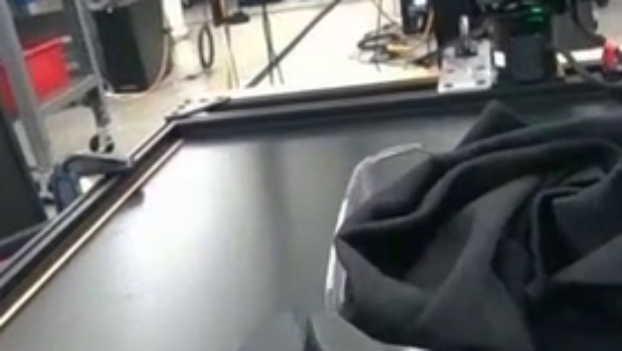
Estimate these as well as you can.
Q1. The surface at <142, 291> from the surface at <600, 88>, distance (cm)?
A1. 46.2 centimetres.

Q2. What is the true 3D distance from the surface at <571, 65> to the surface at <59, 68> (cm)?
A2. 298.2 centimetres.

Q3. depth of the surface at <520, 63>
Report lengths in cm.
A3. 71.1 centimetres.

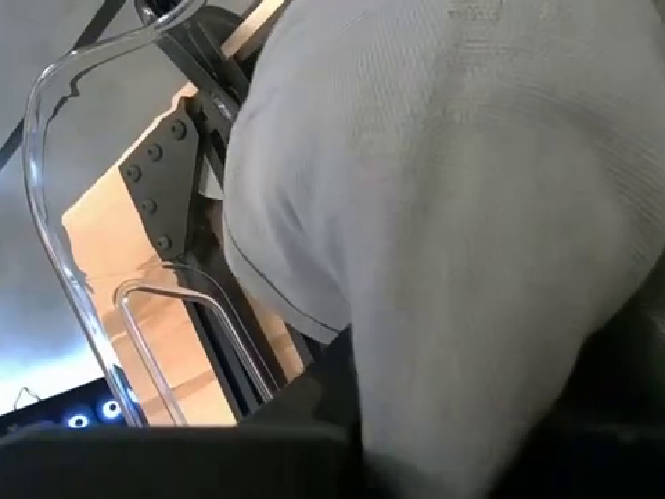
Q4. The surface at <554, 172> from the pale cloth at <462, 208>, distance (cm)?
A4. 1.4 centimetres.

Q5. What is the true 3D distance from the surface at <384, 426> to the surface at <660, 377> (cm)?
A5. 4.9 centimetres.

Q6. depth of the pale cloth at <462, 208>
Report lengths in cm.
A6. 6.1 centimetres.

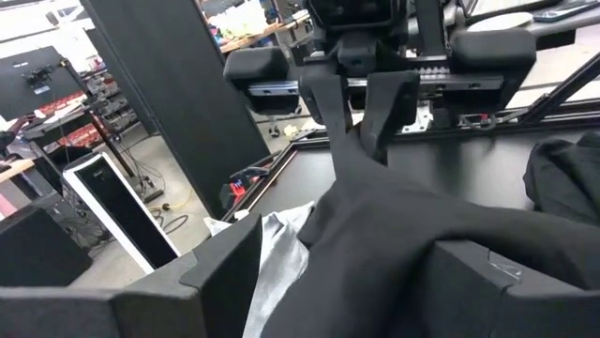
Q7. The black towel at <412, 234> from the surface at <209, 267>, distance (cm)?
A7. 5.5 centimetres.

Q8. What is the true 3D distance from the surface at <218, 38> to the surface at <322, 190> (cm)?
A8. 276.3 centimetres.

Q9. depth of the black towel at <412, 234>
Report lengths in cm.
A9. 8.6 centimetres.

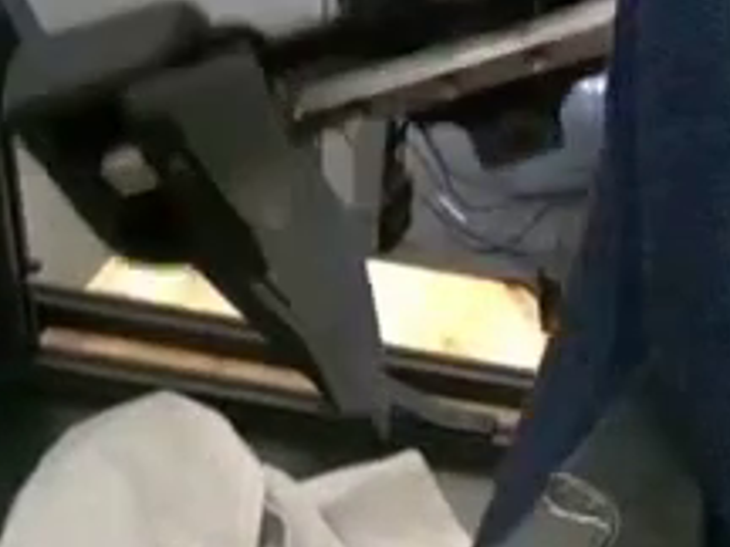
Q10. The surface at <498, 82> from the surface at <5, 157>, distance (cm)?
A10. 45.2 centimetres.

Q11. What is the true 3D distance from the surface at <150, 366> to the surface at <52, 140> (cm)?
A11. 48.3 centimetres.

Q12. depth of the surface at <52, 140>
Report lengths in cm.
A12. 23.3 centimetres.

